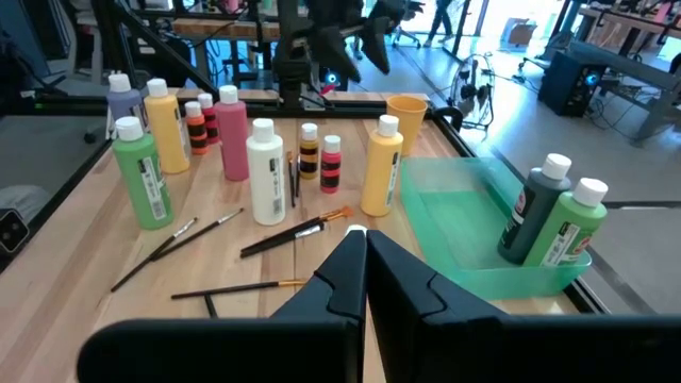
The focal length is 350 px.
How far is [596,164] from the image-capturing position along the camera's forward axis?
245.2cm

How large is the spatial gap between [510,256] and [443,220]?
4.53 inches

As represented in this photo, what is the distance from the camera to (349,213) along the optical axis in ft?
1.843

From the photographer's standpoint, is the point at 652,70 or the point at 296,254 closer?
the point at 296,254

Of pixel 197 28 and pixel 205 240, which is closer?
pixel 205 240

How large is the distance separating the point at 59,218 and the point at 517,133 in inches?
117.77

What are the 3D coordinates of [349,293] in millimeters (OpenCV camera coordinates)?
(2, 20, 66)

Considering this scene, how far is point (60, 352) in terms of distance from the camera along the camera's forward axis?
13.76 inches

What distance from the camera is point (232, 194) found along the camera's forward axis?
23.03 inches

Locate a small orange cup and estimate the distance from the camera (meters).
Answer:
(408,106), 0.702 meters

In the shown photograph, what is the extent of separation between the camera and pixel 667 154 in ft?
8.663

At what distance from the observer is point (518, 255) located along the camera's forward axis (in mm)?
476

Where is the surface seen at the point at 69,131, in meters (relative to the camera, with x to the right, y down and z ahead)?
(-1.841, -0.391, 2.344)

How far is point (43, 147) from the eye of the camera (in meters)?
2.168

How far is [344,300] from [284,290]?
39.1 centimetres

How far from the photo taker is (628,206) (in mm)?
2060

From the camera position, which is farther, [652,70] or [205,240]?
[652,70]

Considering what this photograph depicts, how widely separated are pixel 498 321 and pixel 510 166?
2591 mm
